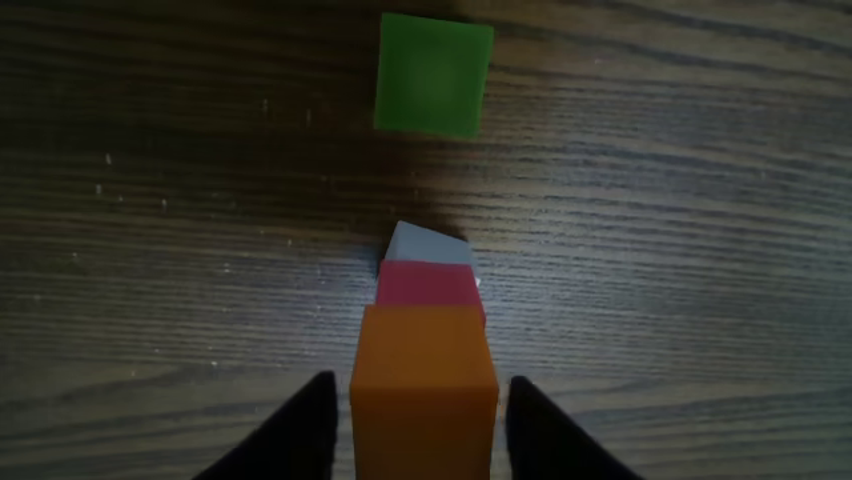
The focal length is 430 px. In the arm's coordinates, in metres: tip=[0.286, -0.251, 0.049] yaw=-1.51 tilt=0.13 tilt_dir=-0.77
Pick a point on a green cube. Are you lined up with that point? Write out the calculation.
Green cube: pixel (435, 51)
Spot straight below the gripper: (417, 401)
Error right in the picture ≈ 0.005 m
Error up in the picture ≈ 0.073 m
Picture right, in the arm's axes = (cos(yaw), sin(yaw)) = (cos(-1.51), sin(-1.51)) = (0.061, -0.998)
Picture up, in the arm's axes = (-sin(yaw), cos(yaw)) = (0.998, 0.061)
Move = error right · picture right + error up · picture up = 0.005 · (0.061, -0.998) + 0.073 · (0.998, 0.061) = (0.073, -0.001) m
Goal = tip + move = (0.286, -0.251) + (0.073, -0.001) = (0.359, -0.252) m
Length of the move = √(0.073² + (-0.001)²) = 0.073 m
Lined up (within 0.02 m)? 0.073 ≥ 0.02, so no
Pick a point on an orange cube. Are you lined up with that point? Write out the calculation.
Orange cube: pixel (424, 388)
Spot straight below the gripper: (417, 401)
Error right in the picture ≈ 0.001 m
Error up in the picture ≈ 0.016 m
Picture right, in the arm's axes = (cos(yaw), sin(yaw)) = (cos(-1.51), sin(-1.51)) = (0.061, -0.998)
Picture up, in the arm's axes = (-sin(yaw), cos(yaw)) = (0.998, 0.061)
Move = error right · picture right + error up · picture up = 0.001 · (0.061, -0.998) + 0.016 · (0.998, 0.061) = (0.016, 0.000) m
Goal = tip + move = (0.286, -0.251) + (0.016, 0.000) = (0.302, -0.251) m
Length of the move = √(0.016² + 0.000²) = 0.016 m
Lined up (within 0.02 m)? 0.016 < 0.02, so yes
